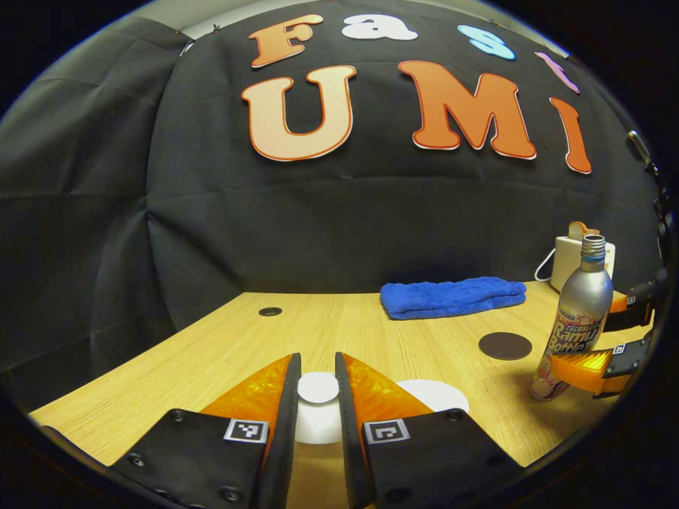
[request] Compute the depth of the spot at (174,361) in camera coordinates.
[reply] roughly 0.280 metres
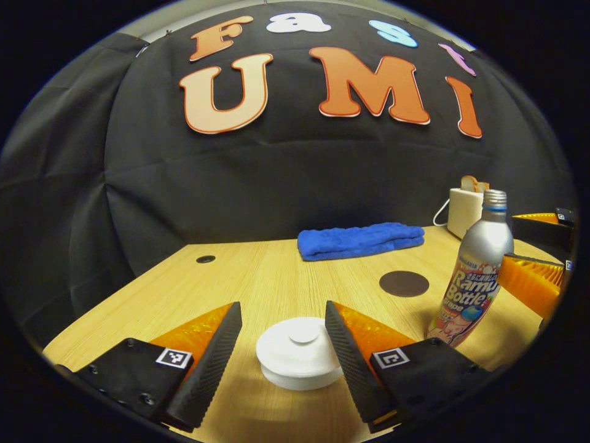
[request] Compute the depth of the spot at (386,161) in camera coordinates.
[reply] roughly 0.506 metres
